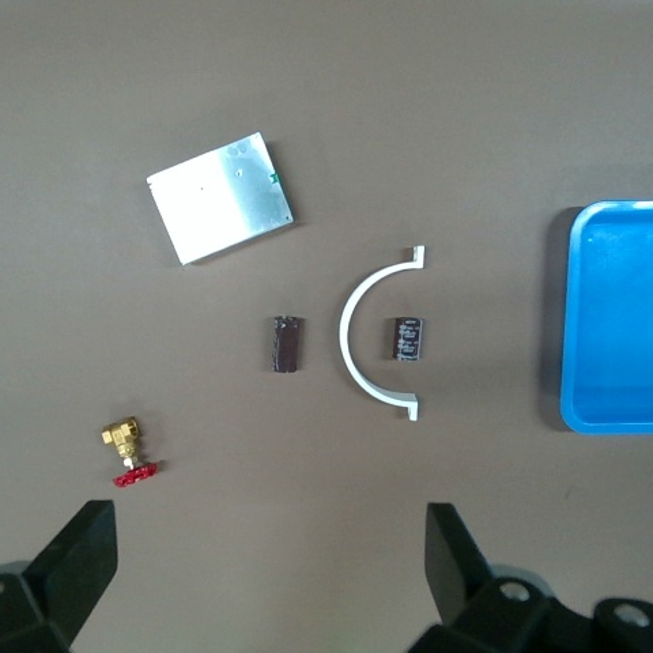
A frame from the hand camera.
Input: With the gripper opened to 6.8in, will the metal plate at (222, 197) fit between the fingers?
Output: yes
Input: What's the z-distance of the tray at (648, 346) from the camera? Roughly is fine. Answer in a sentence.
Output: The tray at (648, 346) is at a depth of 24in.
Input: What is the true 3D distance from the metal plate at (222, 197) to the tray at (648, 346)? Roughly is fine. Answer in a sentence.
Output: The distance separating the metal plate at (222, 197) and the tray at (648, 346) is roughly 21in.
